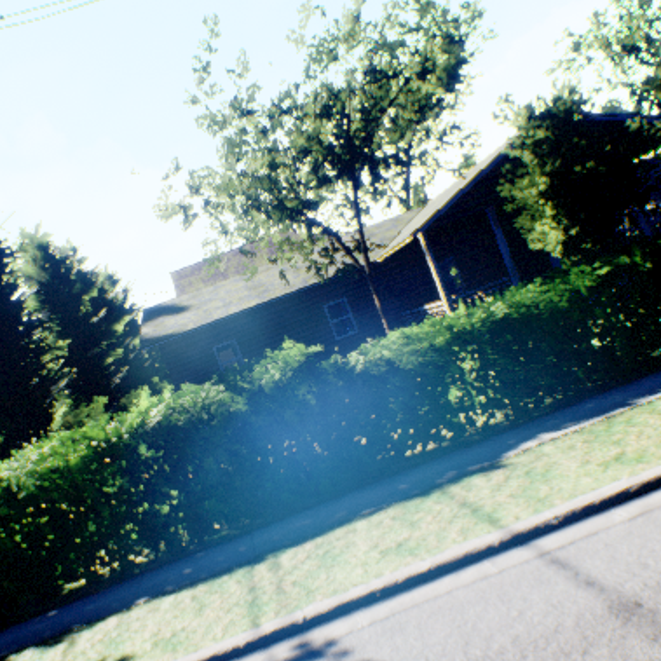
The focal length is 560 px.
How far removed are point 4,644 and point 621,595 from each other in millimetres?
7556

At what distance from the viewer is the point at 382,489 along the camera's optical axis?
8384mm

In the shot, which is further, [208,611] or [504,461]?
[504,461]

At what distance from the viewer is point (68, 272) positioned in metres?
22.5

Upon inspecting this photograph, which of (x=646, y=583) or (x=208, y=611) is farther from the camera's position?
(x=208, y=611)

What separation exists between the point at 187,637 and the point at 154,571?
2755 mm

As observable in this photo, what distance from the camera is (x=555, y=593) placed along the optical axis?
15.4 feet

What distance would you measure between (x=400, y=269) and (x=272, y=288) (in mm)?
5506

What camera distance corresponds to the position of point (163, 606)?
6580mm

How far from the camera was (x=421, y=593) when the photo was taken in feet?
17.4

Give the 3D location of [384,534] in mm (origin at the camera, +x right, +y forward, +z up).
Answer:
(607, 6657, -2443)

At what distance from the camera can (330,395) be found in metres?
8.96

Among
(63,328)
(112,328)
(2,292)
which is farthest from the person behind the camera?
(112,328)

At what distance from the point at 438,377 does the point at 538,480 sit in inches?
114

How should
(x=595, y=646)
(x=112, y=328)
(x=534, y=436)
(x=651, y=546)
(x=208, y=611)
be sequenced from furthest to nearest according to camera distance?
1. (x=112, y=328)
2. (x=534, y=436)
3. (x=208, y=611)
4. (x=651, y=546)
5. (x=595, y=646)

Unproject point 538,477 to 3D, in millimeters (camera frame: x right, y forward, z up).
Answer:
(2402, 6947, -1763)

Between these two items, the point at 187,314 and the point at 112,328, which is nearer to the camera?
the point at 187,314

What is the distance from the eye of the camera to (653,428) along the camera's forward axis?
24.1 ft

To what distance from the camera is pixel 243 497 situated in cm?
829

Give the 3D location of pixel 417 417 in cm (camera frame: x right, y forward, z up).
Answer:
(134, 922, -144)

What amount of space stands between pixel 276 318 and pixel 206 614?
18001 mm

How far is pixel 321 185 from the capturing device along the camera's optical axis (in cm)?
1509

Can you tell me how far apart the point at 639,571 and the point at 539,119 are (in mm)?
13672
